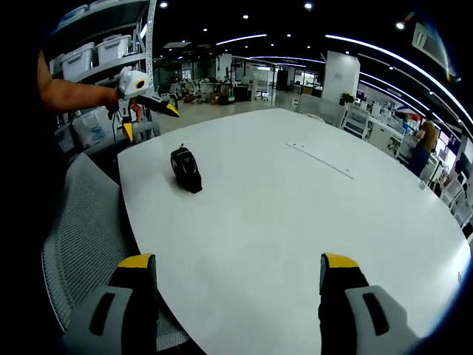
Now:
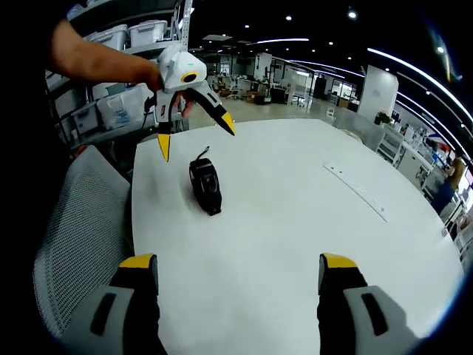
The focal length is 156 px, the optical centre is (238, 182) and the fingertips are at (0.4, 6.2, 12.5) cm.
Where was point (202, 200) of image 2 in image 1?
[184, 183]
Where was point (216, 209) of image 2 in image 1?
[198, 187]
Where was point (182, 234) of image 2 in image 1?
[173, 211]
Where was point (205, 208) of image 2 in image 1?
[188, 189]
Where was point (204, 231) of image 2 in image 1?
[189, 208]
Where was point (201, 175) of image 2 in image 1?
[182, 160]
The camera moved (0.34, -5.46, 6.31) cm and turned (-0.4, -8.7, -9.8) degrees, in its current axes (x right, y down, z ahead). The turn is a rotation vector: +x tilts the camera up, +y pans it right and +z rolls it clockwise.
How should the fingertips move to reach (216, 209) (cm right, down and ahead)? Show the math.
In image 1: (198, 187)
Lens distortion: small
Without the rotation = (198, 187) rotated by (0.4, 8.7, 9.8) degrees = (222, 181)
Shift in y = 181 - 209 = -28 px
Pixels from centre = 181 - 182 = -1 px
Depth = (focal length * move down - pixels from centre * move ahead) / shift = (156 * (-5.46) - (-1) * 6.31) / (-28) = (-851.76 - (-6.31)) / (-28) = -845.45 / (-28) = 30.2 cm
Right of the camera ~ -4.5 cm
Down from the camera ~ 5.3 cm
Offset = (right, down, depth) - fingertips = (-4.5, 5.3, 30.2) - (0.4, 6.2, 12.5) = (-4.9, -0.9, 17.7) cm
Between the fingers? no
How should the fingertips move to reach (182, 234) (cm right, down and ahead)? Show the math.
In image 1: (173, 211)
Lens distortion: too large to triangulate
Estimated depth ~ 26.2 cm
Right of the camera ~ -10.2 cm
Down from the camera ~ 9.4 cm
Offset = (right, down, depth) - fingertips = (-10.2, 9.4, 26.2) - (0.4, 6.2, 12.5) = (-10.6, 3.2, 13.7) cm
Between the fingers? no
